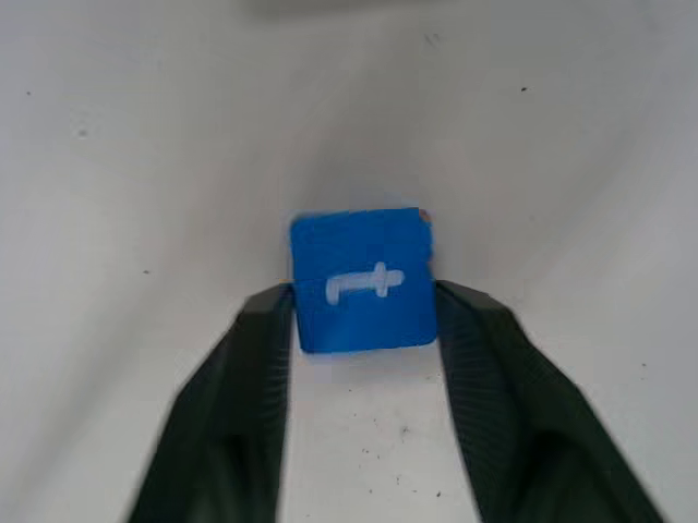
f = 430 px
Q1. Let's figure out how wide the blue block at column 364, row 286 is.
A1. 3.0cm

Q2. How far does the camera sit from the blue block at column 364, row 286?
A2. 9.5cm

